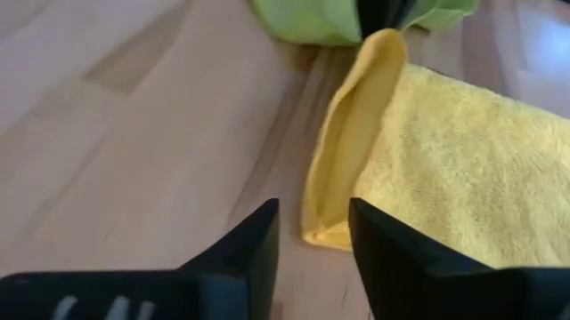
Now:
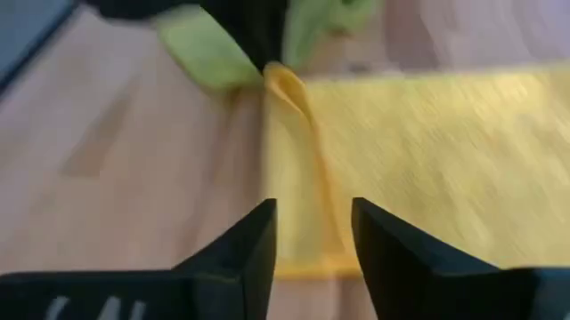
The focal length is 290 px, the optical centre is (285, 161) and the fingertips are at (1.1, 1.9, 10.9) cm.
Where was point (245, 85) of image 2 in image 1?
[325, 47]
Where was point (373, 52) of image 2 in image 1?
[449, 61]
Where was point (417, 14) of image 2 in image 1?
[491, 42]
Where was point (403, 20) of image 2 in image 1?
[480, 41]
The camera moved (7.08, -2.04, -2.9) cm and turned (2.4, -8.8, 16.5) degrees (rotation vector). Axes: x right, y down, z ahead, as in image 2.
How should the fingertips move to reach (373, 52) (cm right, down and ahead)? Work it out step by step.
In image 1: (449, 61)
Lens distortion: small
Without the rotation = (449, 61) rotated by (-2.4, 8.8, -16.5) degrees = (471, 13)
Disparity in x = 471 - 373 = 98 px
Pixels from centre = 471 - 285 = 186 px
Depth = (focal length * move right - pixels from centre * move ahead) / disparity = (290 * 7.08 - 186 * (-2.9)) / 98 = (2053.2 - (-539.4)) / 98 = 2592.6 / 98 = 26.5 cm
Right of the camera = (x - centre x) * depth / focal length = (373 - 285) * 26.5 / 290 = 8.0 cm
Down from the camera = (y - centre y) * depth / focal length = (52 - 161) * 26.5 / 290 = -10.0 cm
From the fingertips = (right, down, depth) - fingertips = (8.0, -10.0, 26.5) - (1.1, 1.9, 10.9) = (6.9, -11.9, 15.6) cm
Between the fingers? no
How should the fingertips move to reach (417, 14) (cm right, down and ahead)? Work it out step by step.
In image 1: (491, 42)
Lens distortion: small
Without the rotation = (491, 42) rotated by (-2.4, 8.8, -16.5) degrees = (513, -23)
Disparity in x = 513 - 417 = 96 px
Pixels from centre = 513 - 285 = 228 px
Depth = (focal length * move right - pixels from centre * move ahead) / disparity = (290 * 7.08 - 228 * (-2.9)) / 96 = (2053.2 - (-661.2)) / 96 = 2714.4 / 96 = 28.3 cm
Right of the camera: about 12.9 cm
Down from the camera: about -14.6 cm
From the fingertips = (right, down, depth) - fingertips = (12.9, -14.6, 28.3) - (1.1, 1.9, 10.9) = (11.8, -16.5, 17.4) cm
Between the fingers? no
